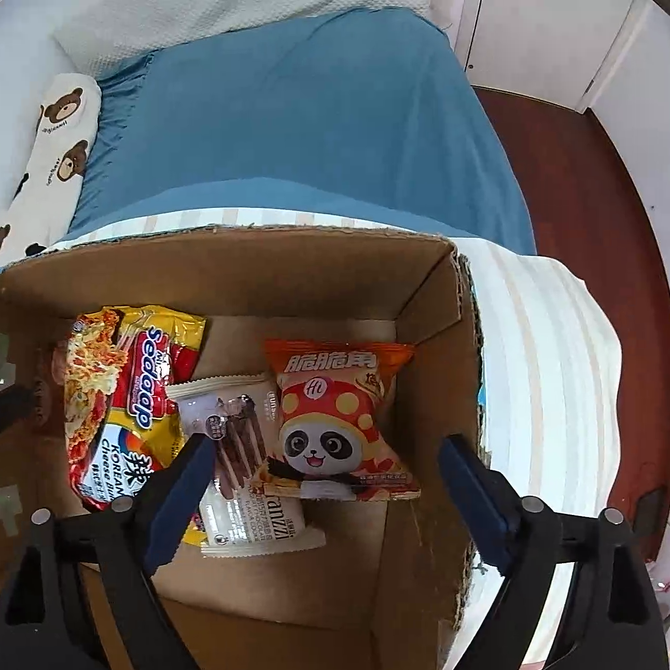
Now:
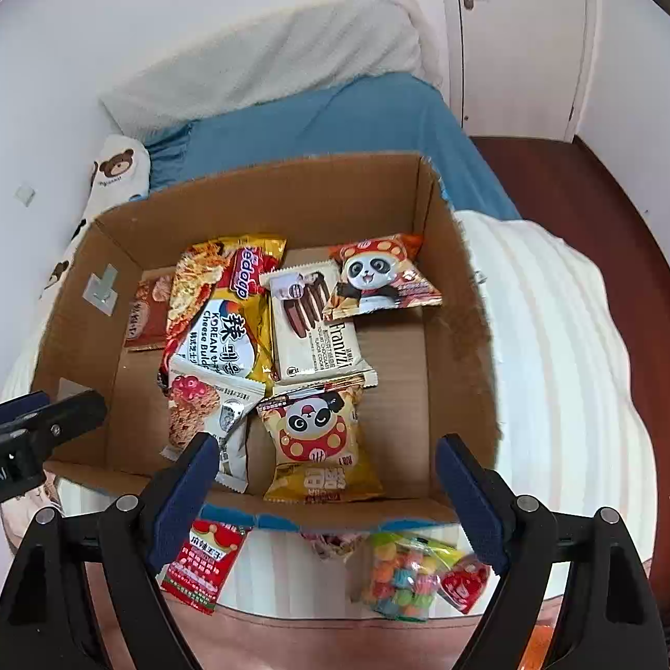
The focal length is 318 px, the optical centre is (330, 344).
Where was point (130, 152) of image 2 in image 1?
[79, 91]
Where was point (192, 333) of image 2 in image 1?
[94, 465]
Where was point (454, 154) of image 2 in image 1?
[458, 113]
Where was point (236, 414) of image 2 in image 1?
hidden
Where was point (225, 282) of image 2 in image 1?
[121, 397]
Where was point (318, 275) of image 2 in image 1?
[246, 401]
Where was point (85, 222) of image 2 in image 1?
[26, 180]
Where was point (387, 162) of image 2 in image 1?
[384, 242]
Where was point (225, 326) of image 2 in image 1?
[128, 467]
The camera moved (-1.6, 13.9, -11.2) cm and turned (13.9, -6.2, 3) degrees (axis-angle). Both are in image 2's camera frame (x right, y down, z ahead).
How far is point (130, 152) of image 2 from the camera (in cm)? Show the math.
Match in image 1: (79, 91)
Lens distortion: too large to triangulate
Depth ~ 104.1 cm
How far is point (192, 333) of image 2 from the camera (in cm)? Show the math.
Match in image 1: (94, 465)
Lens distortion: too large to triangulate
Depth ~ 26.7 cm
